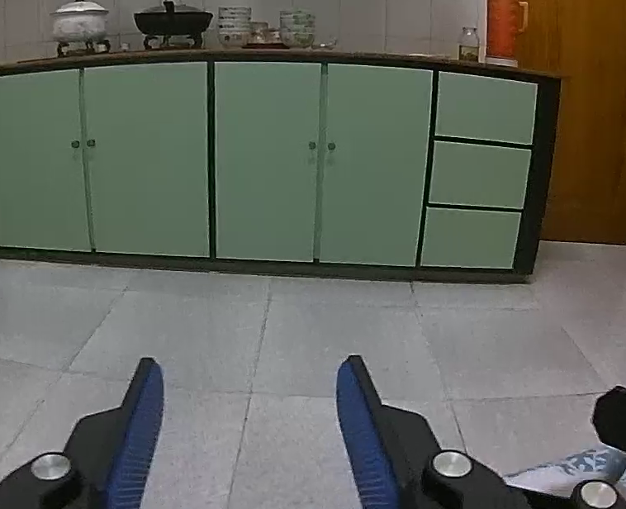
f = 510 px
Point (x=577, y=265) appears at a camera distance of 2.0 meters.
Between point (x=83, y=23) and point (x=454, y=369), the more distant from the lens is point (x=83, y=23).
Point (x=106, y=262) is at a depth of 1.8 meters.
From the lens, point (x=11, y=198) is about 1.7 meters away.
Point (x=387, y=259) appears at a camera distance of 1.8 meters.
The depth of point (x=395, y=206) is 1.7 meters.
